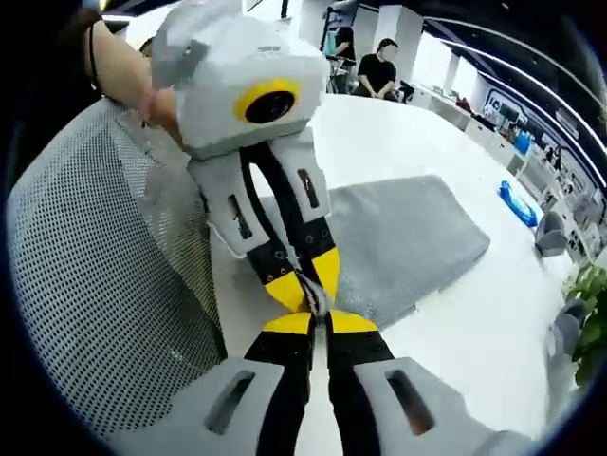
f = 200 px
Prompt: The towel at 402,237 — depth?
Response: around 24.2cm

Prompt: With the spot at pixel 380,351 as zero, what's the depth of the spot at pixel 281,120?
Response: around 2.5cm

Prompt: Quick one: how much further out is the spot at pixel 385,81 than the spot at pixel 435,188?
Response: around 142.1cm

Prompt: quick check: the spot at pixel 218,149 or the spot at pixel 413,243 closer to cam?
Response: the spot at pixel 218,149

